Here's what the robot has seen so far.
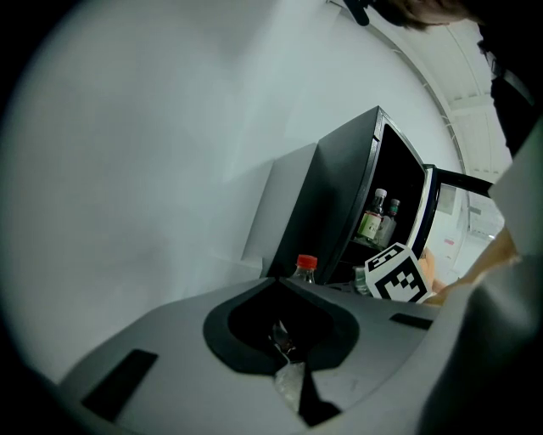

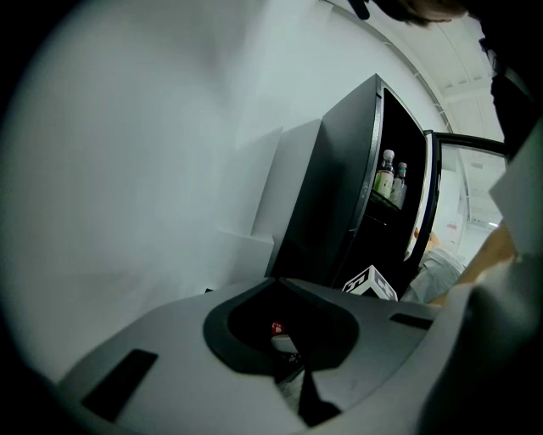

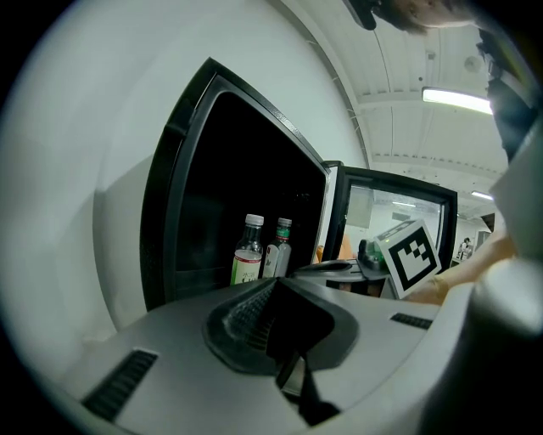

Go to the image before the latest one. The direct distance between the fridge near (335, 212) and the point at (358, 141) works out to 20.3 centimeters.
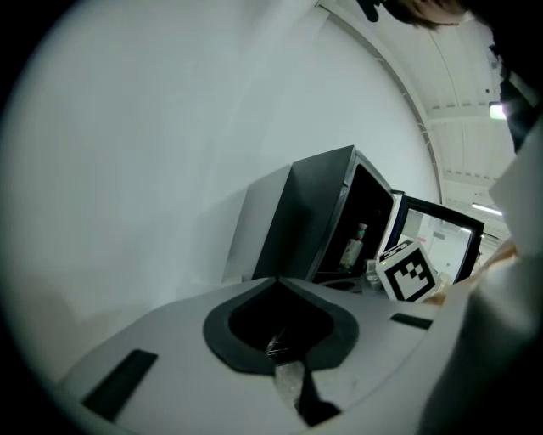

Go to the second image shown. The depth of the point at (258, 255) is 52.1 centimeters.
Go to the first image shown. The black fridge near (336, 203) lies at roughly 32.5 centimeters from the camera.
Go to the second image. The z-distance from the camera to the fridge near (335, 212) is 32.0 centimeters.
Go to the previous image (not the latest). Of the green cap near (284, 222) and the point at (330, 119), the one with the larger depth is the point at (330, 119).
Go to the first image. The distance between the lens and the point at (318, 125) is 54.1 centimeters.
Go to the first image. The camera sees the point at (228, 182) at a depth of 47.3 centimeters.
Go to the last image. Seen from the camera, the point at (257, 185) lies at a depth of 58.1 centimeters.
